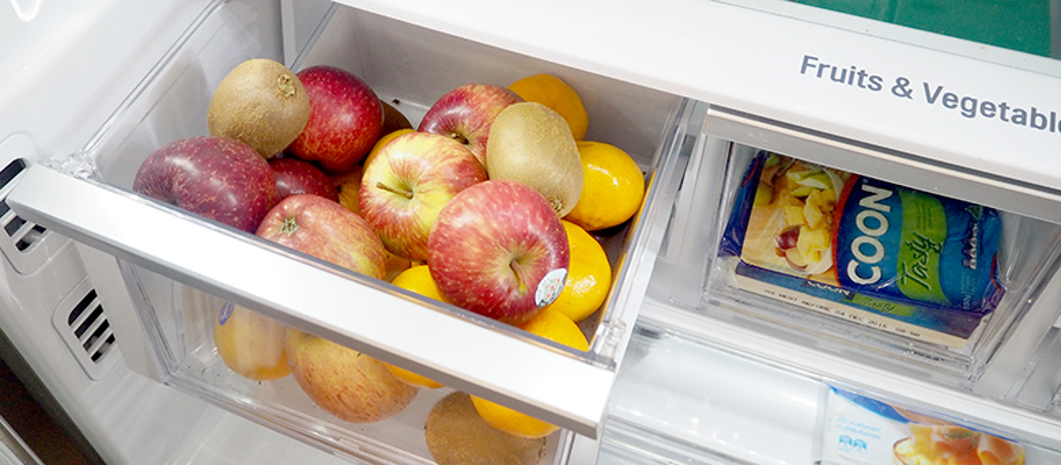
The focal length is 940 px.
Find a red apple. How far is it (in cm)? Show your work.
Pixel: (211, 180)
Edges: (140, 165), (276, 195)
Span in pixels = √((276 - 140)² + (195 - 165)²) = 139 px
Actual span ≈ 7.9 cm
Distance = focal length · actual span / span in pixels = 940 · 7.9 / 139 = 53.4 cm
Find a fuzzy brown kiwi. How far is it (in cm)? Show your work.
Pixel: (536, 152)
Edges: (499, 113), (577, 201)
Span in pixels = √((577 - 499)² + (201 - 113)²) = 118 px
Actual span ≈ 6.7 cm
Distance = focal length · actual span / span in pixels = 940 · 6.7 / 118 = 53.4 cm
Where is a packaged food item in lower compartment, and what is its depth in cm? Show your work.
Pixel: (864, 249)
Edges: (733, 214), (1003, 290)
Span in pixels = √((1003 - 733)² + (290 - 214)²) = 280 px
Actual span ≈ 16.8 cm
Distance = focal length · actual span / span in pixels = 940 · 16.8 / 280 = 56.4 cm
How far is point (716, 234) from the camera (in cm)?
59.8
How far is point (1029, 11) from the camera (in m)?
0.50
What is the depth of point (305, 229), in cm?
52.3
